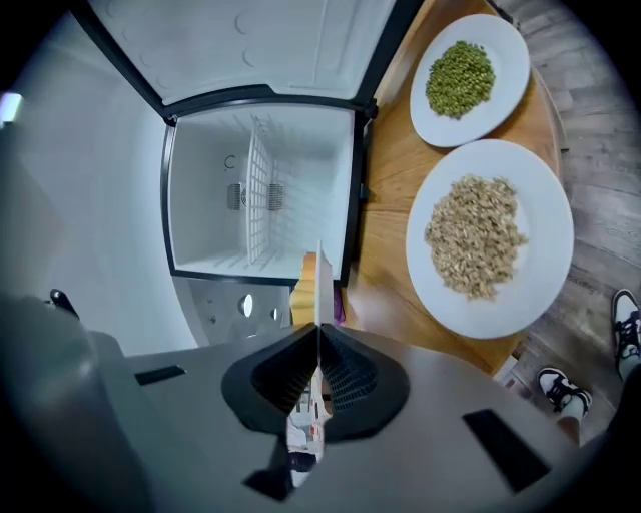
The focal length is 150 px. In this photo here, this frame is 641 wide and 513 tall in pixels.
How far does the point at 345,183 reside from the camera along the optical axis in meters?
0.311

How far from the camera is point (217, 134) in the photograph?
12.21 inches

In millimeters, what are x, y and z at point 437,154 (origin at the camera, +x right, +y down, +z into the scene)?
(127, -106, 124)

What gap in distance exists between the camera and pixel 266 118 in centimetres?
27.4

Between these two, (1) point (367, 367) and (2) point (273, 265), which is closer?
(1) point (367, 367)

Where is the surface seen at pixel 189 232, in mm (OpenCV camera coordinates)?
(-359, -54, 339)

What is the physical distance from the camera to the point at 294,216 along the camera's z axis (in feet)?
1.651

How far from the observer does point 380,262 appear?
26.2cm

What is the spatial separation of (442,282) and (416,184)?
125 mm

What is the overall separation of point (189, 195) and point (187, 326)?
5.862 ft

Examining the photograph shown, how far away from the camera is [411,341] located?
6.33 inches

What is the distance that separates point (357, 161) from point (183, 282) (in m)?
1.856

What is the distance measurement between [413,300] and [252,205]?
37.7 centimetres

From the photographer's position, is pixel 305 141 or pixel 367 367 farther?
pixel 305 141

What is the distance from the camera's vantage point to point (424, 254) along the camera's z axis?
0.138m

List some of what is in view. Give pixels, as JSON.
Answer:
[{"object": "bread", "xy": [305, 286]}]

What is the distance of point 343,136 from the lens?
311mm

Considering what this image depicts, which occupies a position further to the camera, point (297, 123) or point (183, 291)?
point (183, 291)
